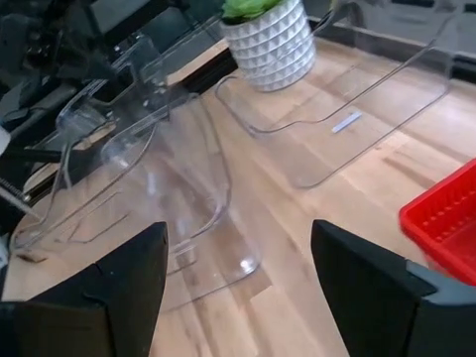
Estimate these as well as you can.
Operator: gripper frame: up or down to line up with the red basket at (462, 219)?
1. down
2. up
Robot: 1.
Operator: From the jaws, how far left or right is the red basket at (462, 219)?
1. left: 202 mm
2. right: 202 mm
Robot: 2.
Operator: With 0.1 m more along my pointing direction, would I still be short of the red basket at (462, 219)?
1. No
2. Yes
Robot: 2.
